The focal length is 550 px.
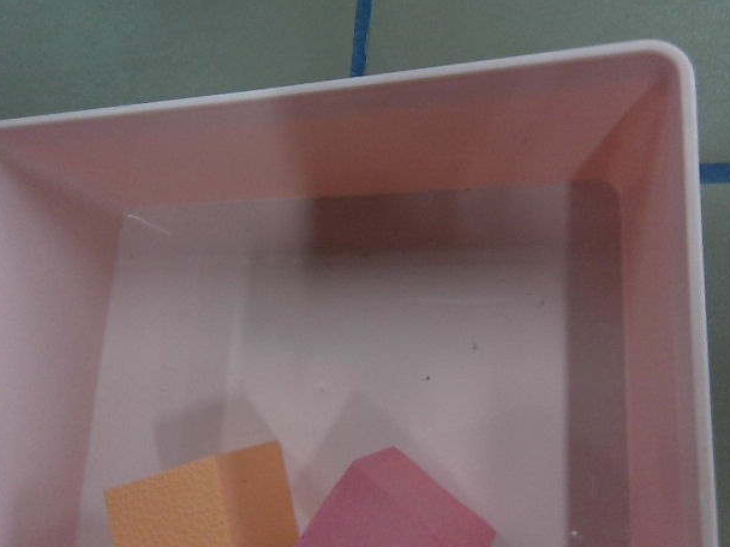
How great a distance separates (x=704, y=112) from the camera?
0.271 meters

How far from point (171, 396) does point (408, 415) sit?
14.4 cm

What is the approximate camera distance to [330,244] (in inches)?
12.49

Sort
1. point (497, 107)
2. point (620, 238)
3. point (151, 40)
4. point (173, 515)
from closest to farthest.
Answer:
point (497, 107) → point (173, 515) → point (620, 238) → point (151, 40)

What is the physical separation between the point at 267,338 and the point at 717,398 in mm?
226

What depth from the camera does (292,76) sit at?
35.2 centimetres

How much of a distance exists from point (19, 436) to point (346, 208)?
0.216 m

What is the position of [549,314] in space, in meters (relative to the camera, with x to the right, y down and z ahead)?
(0.091, 0.020, 0.272)

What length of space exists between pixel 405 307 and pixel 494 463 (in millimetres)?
89

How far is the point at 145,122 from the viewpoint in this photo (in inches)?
10.09

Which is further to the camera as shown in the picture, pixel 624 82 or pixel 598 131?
pixel 598 131

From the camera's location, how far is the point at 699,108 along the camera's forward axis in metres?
0.272

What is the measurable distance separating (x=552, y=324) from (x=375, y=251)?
3.98 inches

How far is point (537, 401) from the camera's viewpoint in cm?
26.6

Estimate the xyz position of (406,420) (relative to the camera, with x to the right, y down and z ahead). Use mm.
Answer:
(21, 75, 283)

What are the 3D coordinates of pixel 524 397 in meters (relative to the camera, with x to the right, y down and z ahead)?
(0.077, 0.060, 0.268)

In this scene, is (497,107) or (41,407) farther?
(41,407)

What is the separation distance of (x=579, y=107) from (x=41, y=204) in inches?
11.26

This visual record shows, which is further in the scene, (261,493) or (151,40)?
(151,40)

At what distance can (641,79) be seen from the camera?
0.194m

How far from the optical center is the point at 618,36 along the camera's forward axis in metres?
0.292

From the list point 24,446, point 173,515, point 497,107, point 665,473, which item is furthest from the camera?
point 24,446

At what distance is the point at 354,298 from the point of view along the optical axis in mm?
306
